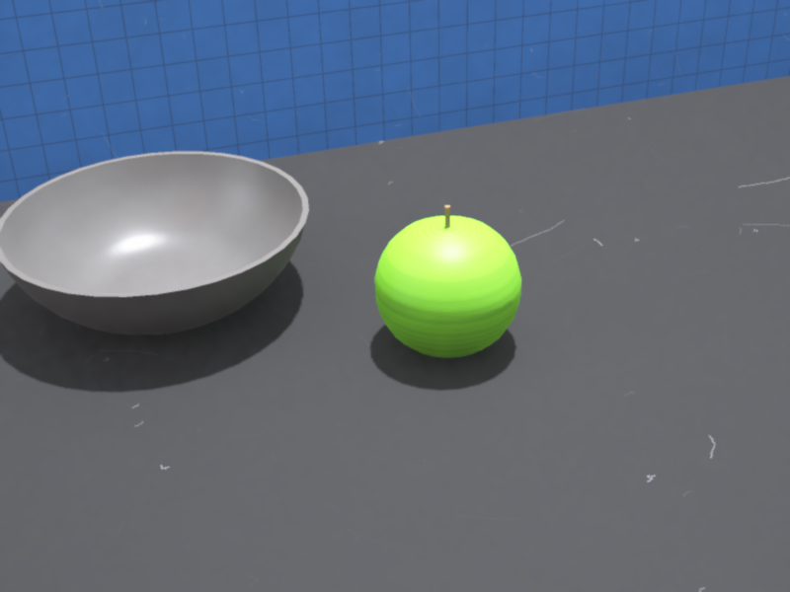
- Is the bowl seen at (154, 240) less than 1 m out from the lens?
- yes
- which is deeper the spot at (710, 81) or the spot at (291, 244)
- the spot at (710, 81)
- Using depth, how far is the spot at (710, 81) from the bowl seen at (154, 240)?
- approx. 0.630 m
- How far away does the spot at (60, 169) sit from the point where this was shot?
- approx. 0.889 m
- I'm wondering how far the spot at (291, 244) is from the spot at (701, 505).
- approx. 0.218 m
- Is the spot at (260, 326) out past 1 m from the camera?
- no
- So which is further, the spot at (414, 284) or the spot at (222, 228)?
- the spot at (222, 228)
